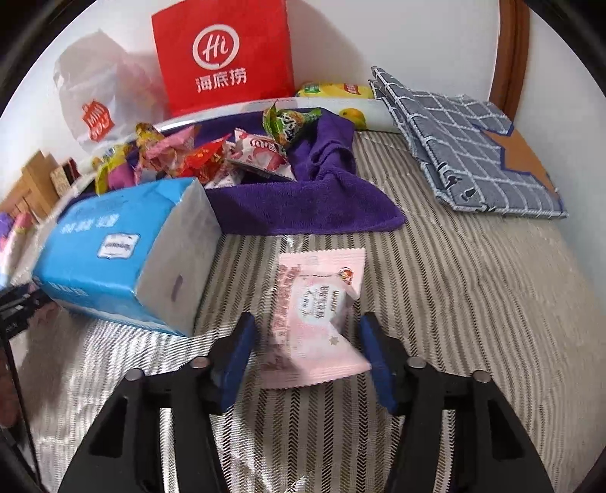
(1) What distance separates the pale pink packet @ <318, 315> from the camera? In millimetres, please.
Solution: The depth is 112 mm.
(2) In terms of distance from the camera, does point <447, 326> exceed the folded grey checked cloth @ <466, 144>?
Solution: no
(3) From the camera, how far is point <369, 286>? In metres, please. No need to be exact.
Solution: 0.14 m, roughly.
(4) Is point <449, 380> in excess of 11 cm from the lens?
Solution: no
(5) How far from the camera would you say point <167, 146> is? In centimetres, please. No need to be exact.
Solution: It's roughly 17 cm from the lens.
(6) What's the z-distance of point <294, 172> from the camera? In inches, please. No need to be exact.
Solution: 8 in or so.
